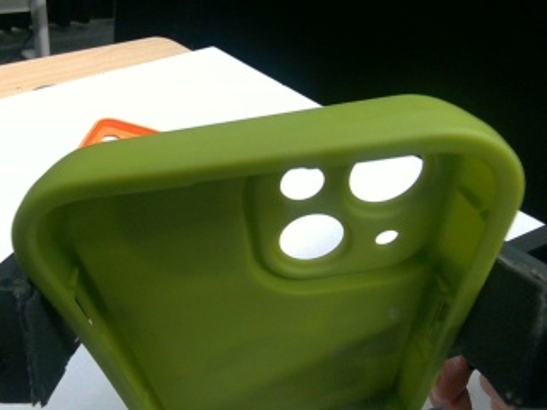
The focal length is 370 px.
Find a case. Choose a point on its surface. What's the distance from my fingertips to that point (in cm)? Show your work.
Where the fingertips would meet: pixel (255, 229), depth: about 11.4 cm
Case: pixel (272, 282), depth: about 8.0 cm
Forward = object depth - fingertip depth = 8.0 - 11.4 = -3.4 cm
Right of the fingertips: about 0.1 cm
Down from the fingertips: about 0.9 cm
Straight-line distance = sqrt(forward^2 + right^2 + down^2) = sqrt((-3.4)^2 + 0.1^2 + 0.9^2) = 3.5 cm
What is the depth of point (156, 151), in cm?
6.0
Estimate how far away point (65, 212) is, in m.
0.07
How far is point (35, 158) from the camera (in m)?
0.29
